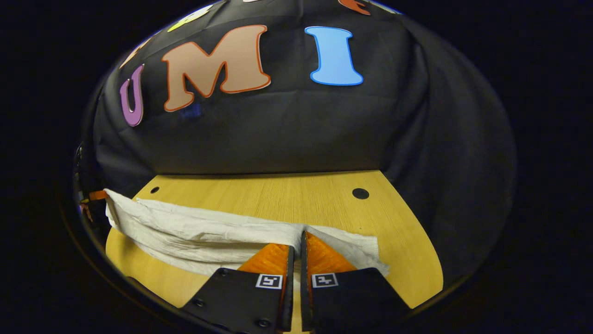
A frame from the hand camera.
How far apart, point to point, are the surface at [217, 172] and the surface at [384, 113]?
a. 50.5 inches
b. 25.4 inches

b. 25.4 inches

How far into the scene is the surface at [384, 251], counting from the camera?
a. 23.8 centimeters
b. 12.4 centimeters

a. 23.8 centimeters

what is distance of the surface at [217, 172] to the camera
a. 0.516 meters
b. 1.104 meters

a. 0.516 meters

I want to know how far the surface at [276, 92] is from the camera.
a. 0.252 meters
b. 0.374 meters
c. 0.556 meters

b. 0.374 meters

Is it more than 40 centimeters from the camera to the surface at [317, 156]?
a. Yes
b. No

a. Yes

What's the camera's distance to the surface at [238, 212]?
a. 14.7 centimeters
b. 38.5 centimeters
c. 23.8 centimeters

b. 38.5 centimeters

